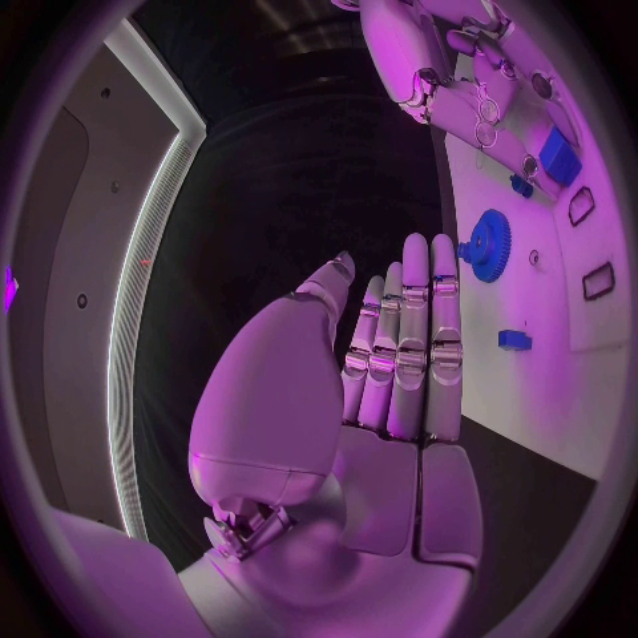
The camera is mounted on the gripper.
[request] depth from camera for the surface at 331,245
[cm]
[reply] 61.8 centimeters from the camera.
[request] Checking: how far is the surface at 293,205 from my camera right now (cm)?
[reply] It's roughly 68.8 centimeters from the lens.
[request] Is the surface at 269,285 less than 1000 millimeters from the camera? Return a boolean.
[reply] true
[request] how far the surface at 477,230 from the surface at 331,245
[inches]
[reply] Around 20.3 inches, point to point.
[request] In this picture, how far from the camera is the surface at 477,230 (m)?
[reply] About 0.139 meters.
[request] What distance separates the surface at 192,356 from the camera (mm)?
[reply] That's 701 millimeters.
